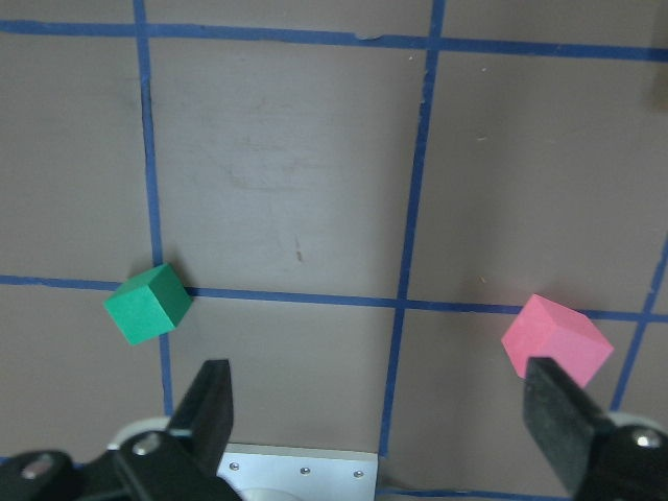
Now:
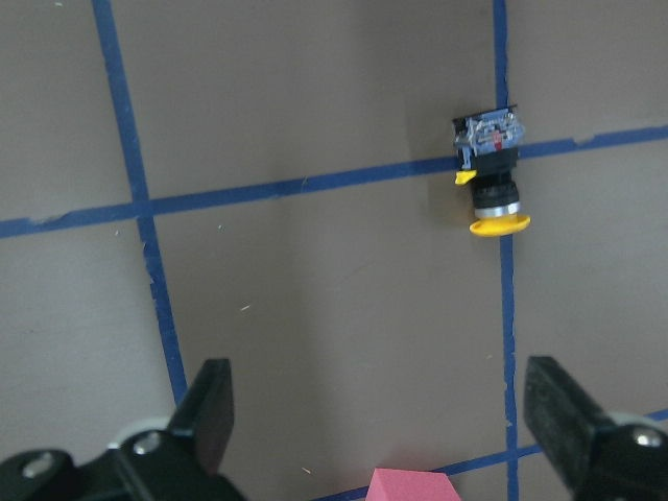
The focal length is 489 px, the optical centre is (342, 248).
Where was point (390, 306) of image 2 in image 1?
[590, 166]
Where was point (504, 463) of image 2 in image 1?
[634, 323]
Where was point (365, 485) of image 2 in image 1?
[520, 305]
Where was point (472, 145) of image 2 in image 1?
out of view
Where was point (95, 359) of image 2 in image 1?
[366, 151]
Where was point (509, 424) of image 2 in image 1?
[652, 291]
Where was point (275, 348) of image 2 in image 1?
[491, 176]
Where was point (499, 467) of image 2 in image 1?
[629, 324]
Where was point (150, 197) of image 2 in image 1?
[441, 35]
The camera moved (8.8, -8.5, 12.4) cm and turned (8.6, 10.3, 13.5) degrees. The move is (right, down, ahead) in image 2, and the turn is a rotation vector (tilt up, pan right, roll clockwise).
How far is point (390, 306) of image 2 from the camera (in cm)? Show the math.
Match in image 1: (590, 166)
Lens distortion: small
Corrected for the turn = (590, 166) rotated by (-8.6, -10.3, -13.5) degrees = (470, 202)
Shift in y = 202 - 306 = -104 px
Pixels from centre = 202 - 248 = -46 px
Depth = (focal length · move down - pixels from centre · move ahead) / shift = (489 · (-8.5) - (-46) · 12.4) / (-104) = (-4156.5 - (-570.4)) / (-104) = -3586.1 / (-104) = 34.5 cm
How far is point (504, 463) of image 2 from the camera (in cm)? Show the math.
Match in image 1: (634, 323)
Lens distortion: small
Corrected for the turn = (634, 323) rotated by (-8.6, -10.3, -13.5) degrees = (548, 333)
Shift in y = 333 - 463 = -130 px
Pixels from centre = 333 - 248 = 85 px
Depth = (focal length · move down - pixels from centre · move ahead) / shift = (489 · (-8.5) - 85 · 12.4) / (-130) = (-4156.5 - 1054) / (-130) = -5210.5 / (-130) = 40.1 cm
